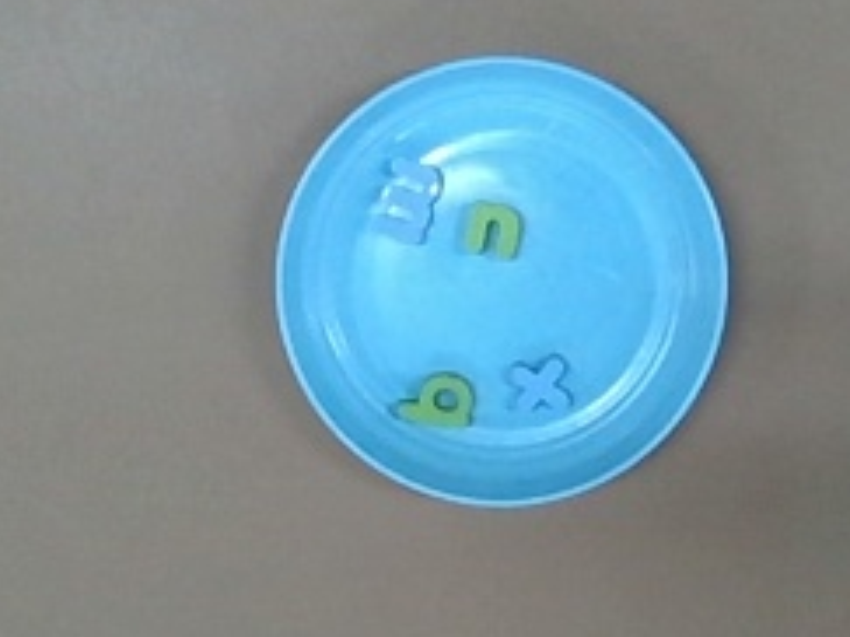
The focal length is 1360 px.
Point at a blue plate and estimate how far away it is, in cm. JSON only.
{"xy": [501, 239], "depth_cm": 61.8}
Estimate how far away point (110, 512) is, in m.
0.637
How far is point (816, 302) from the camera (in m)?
0.623
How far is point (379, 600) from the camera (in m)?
0.640
